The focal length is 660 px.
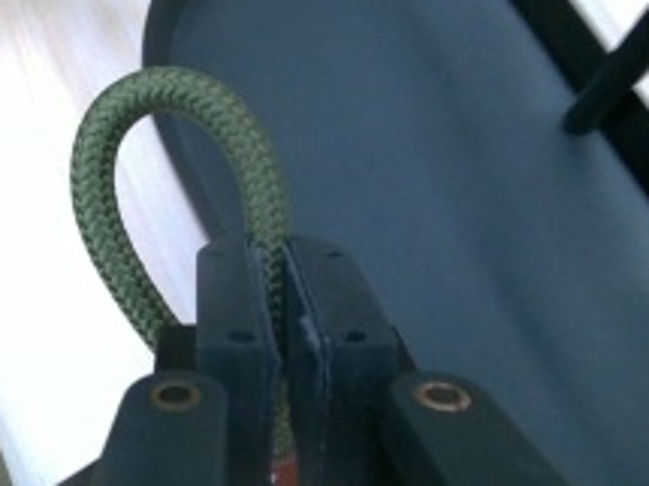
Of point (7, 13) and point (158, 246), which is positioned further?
point (7, 13)

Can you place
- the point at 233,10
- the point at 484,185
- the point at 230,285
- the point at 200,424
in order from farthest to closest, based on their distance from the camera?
1. the point at 233,10
2. the point at 484,185
3. the point at 230,285
4. the point at 200,424

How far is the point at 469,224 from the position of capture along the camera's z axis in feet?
0.88

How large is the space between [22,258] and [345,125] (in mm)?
159

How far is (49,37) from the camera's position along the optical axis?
0.30m

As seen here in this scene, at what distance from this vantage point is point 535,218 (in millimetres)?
266

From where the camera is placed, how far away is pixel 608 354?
258 millimetres

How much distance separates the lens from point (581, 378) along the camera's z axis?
258 millimetres

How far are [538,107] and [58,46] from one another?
0.21m

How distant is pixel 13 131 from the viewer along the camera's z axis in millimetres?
297

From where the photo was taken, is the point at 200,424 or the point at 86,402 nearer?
the point at 200,424

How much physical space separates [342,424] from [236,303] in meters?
0.02

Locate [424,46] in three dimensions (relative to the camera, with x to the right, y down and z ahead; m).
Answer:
(0.039, -0.080, 0.280)

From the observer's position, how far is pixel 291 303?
94 millimetres

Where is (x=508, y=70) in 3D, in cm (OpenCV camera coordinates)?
(7.1, -6.8, 27.4)

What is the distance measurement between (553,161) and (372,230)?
2.84 inches

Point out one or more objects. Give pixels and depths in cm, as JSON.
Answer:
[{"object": "tray", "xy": [475, 173], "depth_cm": 27.1}]

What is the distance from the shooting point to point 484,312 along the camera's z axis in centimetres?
26.4
